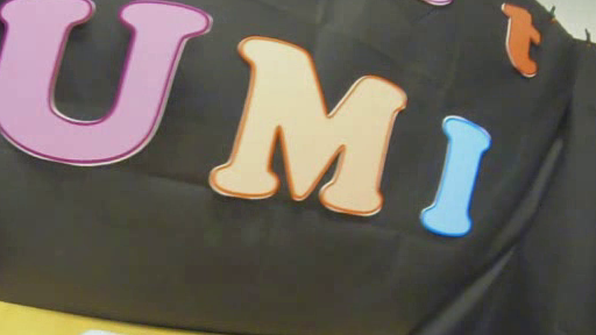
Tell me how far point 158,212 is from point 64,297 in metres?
0.26

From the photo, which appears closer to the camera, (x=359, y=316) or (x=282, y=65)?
(x=282, y=65)

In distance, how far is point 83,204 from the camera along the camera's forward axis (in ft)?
1.67

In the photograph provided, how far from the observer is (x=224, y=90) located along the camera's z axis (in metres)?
0.56

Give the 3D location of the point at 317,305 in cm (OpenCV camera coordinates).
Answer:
(4.8, 32.2, 73.1)

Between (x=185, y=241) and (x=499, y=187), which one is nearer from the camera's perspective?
(x=185, y=241)

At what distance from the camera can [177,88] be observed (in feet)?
1.72

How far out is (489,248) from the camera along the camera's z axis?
906 millimetres

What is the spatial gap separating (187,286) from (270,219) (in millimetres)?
204

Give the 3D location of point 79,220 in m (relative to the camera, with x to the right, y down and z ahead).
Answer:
(-0.342, 0.081, 0.511)

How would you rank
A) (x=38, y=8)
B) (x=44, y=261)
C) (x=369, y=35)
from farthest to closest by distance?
(x=369, y=35) → (x=44, y=261) → (x=38, y=8)

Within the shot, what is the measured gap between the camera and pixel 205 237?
59.8 centimetres

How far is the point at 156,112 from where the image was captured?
504 millimetres

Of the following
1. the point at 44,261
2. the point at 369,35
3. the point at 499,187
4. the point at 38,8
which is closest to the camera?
the point at 38,8

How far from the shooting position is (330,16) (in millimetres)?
617

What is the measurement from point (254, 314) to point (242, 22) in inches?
23.88

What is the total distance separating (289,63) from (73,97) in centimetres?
33.2

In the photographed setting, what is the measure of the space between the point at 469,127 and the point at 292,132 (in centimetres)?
44.4

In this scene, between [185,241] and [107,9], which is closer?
[107,9]

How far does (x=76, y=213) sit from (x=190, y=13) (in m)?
0.39

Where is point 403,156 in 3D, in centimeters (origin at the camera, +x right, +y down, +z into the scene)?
(20.9, -3.3, 72.7)

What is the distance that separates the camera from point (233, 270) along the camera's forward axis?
24.94 inches

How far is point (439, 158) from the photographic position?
30.53 inches
